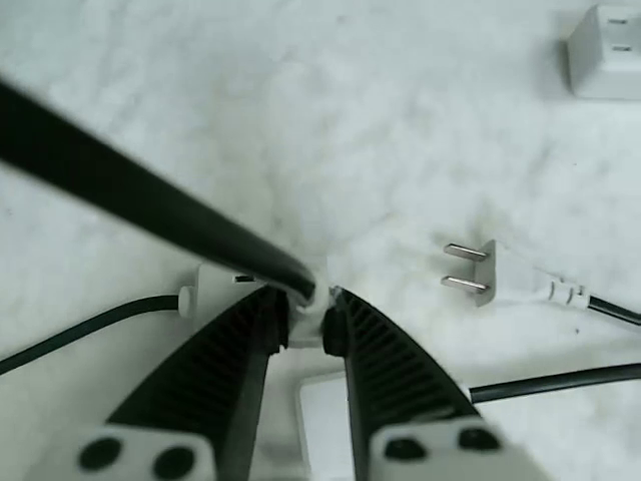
What depth would a depth sensor at the camera report for the surface at [246, 150]? Tell me briefly.
Looks like 18.9cm.

From where this photo was taken, how far away is the surface at [603, 356]? Tell me briefly.
16.1cm from the camera.

Where along the depth axis is the surface at [93, 254], counting from the camera? Tell me briefly.
About 18.0cm from the camera.

